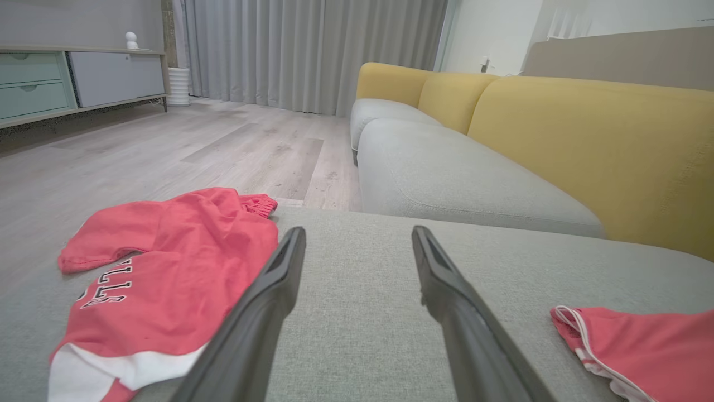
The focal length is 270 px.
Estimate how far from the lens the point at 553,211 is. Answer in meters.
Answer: 0.64 m
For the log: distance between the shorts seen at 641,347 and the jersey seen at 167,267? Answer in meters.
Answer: 0.41 m
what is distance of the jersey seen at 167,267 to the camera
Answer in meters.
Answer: 0.23 m
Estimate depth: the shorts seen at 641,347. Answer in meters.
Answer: 0.22 m
